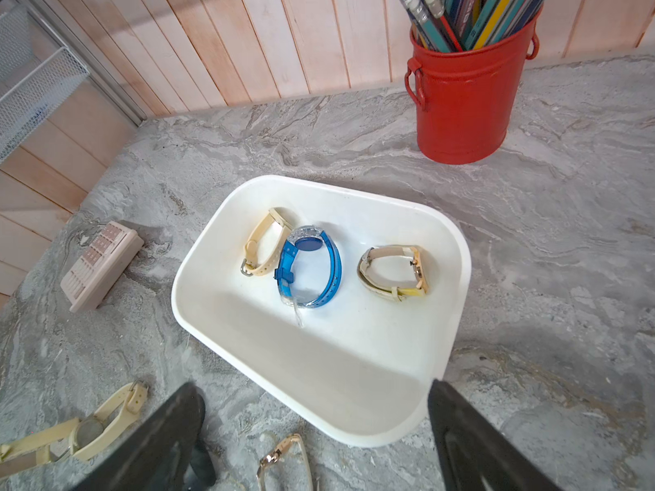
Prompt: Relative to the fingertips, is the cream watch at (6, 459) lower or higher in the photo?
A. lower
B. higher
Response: A

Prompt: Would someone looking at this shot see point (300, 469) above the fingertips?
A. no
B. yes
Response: A

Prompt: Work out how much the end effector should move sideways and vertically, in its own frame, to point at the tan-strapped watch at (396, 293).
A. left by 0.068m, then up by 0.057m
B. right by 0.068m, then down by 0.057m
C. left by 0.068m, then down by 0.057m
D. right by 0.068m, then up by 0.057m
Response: B

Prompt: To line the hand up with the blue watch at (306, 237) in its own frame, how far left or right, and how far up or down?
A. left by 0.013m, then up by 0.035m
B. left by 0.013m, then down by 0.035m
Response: B

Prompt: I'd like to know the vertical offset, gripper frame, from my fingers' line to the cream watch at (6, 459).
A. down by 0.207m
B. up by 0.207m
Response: A

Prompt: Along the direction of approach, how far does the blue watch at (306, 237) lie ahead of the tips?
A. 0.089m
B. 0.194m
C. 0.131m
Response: B

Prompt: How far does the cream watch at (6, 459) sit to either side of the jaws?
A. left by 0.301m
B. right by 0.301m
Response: A

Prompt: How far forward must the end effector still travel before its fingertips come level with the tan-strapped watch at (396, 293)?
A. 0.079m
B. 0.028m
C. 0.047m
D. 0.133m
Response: D

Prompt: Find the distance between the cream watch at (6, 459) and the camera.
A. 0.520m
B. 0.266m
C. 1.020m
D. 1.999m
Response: B

